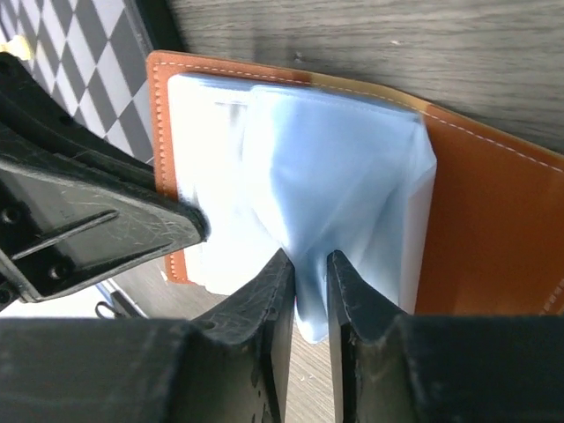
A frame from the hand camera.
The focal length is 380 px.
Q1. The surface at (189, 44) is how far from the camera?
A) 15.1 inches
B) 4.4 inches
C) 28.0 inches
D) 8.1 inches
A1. D)

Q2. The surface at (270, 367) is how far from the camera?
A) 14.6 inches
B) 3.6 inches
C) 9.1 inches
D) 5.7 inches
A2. B)

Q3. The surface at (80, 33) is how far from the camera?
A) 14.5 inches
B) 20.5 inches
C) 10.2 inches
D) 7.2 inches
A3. C)

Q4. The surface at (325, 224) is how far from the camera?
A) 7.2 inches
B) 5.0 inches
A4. B)

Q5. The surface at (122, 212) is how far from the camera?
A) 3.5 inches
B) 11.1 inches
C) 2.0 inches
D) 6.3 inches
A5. D)

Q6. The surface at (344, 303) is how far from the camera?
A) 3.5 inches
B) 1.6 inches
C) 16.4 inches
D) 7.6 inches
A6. A)

